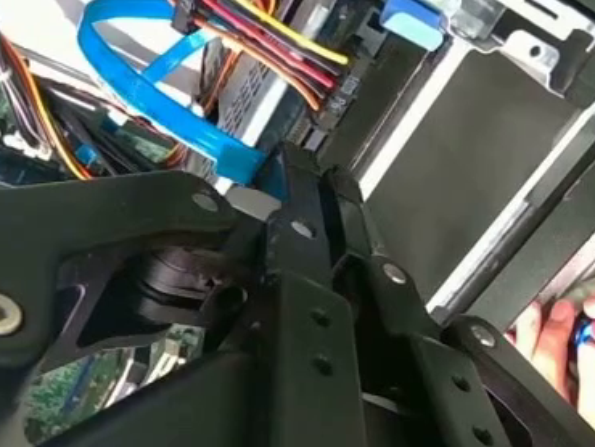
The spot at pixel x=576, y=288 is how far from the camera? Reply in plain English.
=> The camera is 45 centimetres from the spot at pixel x=576, y=288.
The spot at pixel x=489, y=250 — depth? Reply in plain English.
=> 21 centimetres.
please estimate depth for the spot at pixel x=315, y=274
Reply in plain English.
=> It's roughly 11 centimetres from the lens.
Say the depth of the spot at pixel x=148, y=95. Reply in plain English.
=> Its depth is about 15 centimetres.
